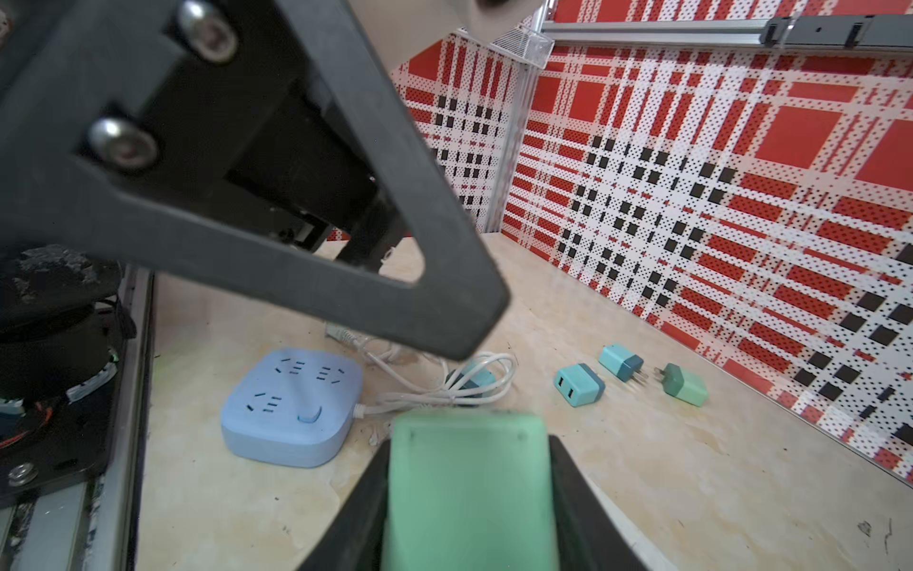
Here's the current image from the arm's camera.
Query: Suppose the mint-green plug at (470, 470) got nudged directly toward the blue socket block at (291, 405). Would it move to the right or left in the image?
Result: Left.
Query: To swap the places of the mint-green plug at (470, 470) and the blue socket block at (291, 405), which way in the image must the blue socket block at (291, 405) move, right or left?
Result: Right.
